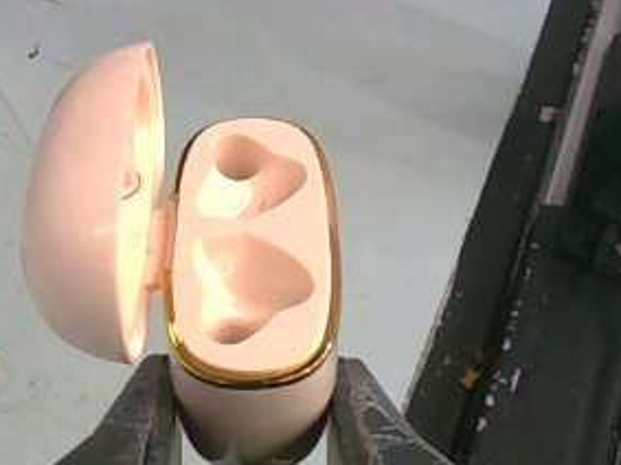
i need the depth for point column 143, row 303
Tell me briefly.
Roughly 11.9 cm from the viewpoint.

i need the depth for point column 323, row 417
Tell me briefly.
12.5 cm.

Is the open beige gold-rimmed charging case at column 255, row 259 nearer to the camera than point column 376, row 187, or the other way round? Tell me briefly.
The open beige gold-rimmed charging case at column 255, row 259 is nearer the lens.

